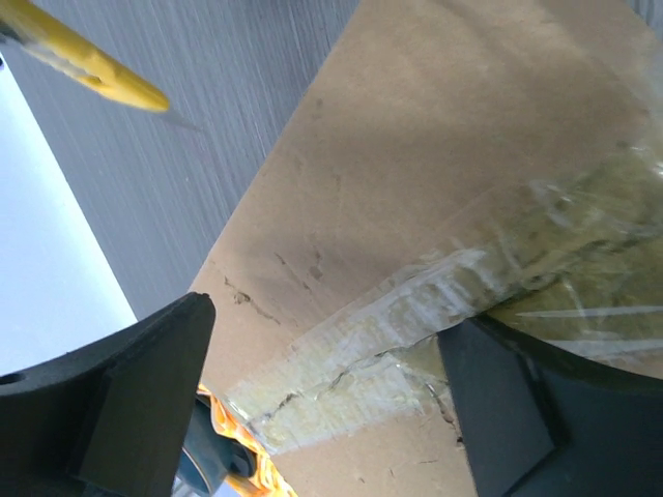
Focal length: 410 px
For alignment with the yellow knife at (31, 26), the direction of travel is left.
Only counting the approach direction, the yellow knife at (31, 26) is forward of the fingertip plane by 4.2 centimetres.
